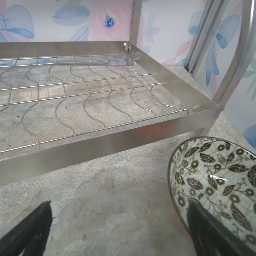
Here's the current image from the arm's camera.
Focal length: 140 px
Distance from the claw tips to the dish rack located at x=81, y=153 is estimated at 2.5 inches.
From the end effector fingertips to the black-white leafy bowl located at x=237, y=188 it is 6.1 inches.
